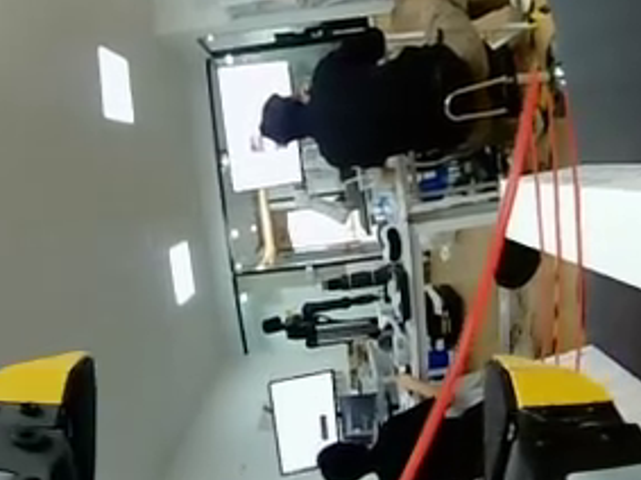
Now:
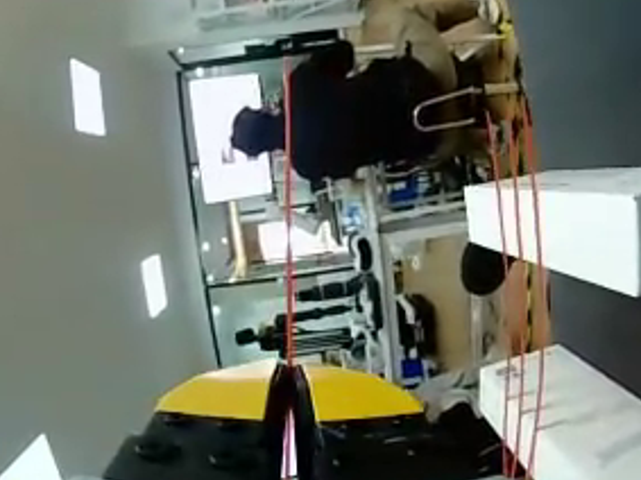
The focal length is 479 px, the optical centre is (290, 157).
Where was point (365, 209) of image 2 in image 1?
[395, 199]
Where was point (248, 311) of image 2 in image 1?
[275, 299]
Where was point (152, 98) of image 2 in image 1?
[181, 86]
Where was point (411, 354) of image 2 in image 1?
[437, 345]
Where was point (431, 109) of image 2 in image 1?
[463, 98]
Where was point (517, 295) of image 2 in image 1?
[545, 289]
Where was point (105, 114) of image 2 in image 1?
[133, 102]
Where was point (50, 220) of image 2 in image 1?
[78, 208]
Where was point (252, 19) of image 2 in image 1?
[281, 6]
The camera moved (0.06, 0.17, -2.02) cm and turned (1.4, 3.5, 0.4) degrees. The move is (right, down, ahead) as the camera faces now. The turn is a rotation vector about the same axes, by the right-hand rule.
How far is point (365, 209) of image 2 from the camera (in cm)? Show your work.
In image 1: (395, 199)
Lens distortion: small
Without the rotation = (395, 199) rotated by (-1.4, -3.5, -0.4) degrees = (365, 210)
Disparity in y = 210 − 209 = 1 px, too small to triangulate
Depth ≈ 198.0 cm
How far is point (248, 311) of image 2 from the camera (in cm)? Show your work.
In image 1: (275, 299)
Lens distortion: small
Without the rotation = (275, 299) rotated by (-1.4, -3.5, -0.4) degrees = (246, 313)
Disparity in x = 246 − 248 = -2 px, too small to triangulate
Depth ≈ 612.6 cm
